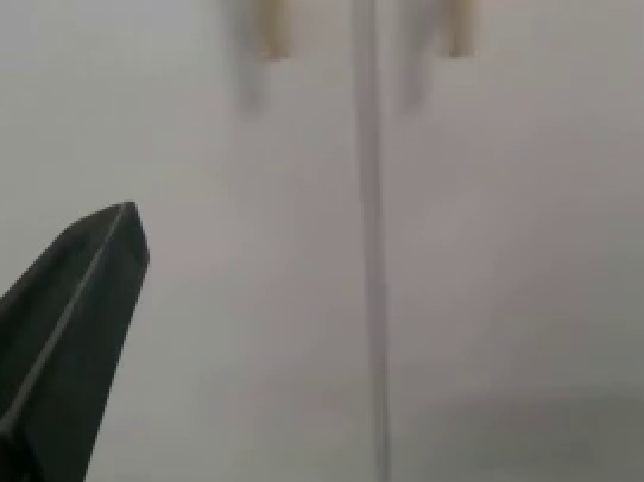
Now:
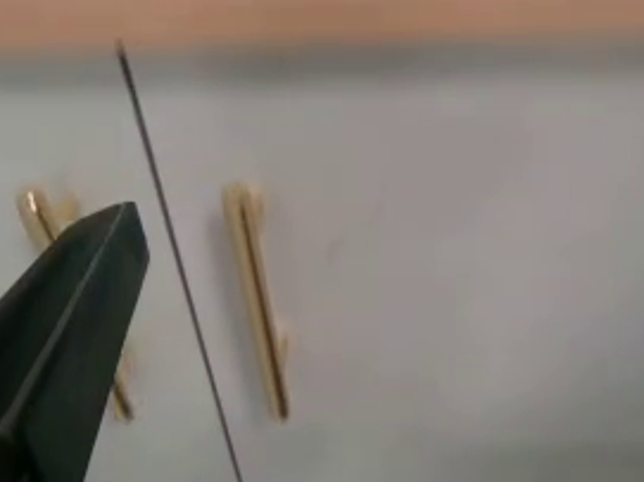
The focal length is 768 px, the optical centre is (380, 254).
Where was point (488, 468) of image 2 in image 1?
out of view
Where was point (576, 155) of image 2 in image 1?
out of view
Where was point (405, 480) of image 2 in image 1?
[565, 206]
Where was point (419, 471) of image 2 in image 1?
[585, 189]
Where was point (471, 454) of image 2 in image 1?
out of view
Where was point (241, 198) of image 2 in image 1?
out of view
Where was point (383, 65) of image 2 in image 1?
out of view
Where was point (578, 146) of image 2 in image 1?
out of view
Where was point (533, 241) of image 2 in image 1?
out of view
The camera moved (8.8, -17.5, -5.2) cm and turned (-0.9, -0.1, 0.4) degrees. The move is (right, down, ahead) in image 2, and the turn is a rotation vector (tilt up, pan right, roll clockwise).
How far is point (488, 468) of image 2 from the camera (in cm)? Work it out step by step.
Match in image 1: out of view, so can't triangulate
Depth by eye ≈ 46.7 cm
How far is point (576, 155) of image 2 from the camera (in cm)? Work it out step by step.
Match in image 1: out of view, so can't triangulate
Depth by eye ≈ 29.3 cm
